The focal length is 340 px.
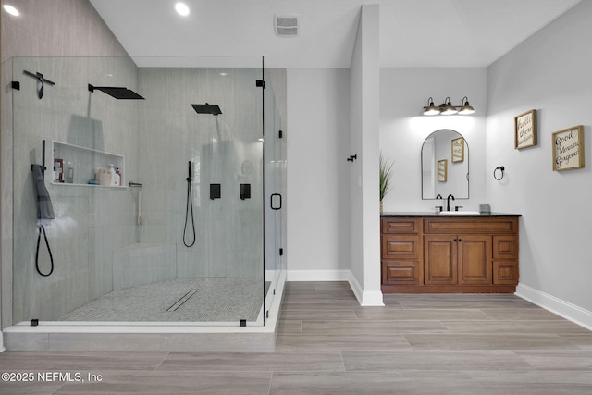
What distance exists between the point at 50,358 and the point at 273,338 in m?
1.33

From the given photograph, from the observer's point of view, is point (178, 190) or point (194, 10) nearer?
point (178, 190)

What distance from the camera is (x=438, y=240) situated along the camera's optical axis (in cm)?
351

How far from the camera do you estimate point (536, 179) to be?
10.7 ft

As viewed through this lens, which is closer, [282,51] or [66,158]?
[66,158]

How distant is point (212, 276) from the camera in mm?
2363

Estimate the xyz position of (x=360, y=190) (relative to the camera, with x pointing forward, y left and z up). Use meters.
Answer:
(3.29, -0.62, 0.07)

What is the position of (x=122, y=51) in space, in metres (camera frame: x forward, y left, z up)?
(3.56, 1.80, 1.51)

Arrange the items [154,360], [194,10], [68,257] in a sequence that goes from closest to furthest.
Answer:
[154,360], [68,257], [194,10]

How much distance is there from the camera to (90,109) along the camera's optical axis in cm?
249

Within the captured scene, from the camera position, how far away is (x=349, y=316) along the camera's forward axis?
2816 millimetres

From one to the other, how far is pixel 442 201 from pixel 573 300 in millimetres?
1640

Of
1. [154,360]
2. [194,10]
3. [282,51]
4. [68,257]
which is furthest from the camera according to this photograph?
[282,51]

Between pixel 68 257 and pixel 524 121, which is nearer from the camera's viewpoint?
pixel 68 257

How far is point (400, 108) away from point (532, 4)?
1.56 meters

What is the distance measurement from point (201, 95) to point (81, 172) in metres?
1.04

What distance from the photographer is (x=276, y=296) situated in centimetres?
296

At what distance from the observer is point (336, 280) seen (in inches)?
163

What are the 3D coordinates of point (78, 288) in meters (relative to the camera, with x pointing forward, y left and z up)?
(2.43, 1.54, -0.64)

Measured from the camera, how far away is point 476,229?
353cm

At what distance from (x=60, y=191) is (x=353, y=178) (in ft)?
8.79

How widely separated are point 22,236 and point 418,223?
3302 millimetres

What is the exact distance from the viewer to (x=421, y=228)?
3512 mm
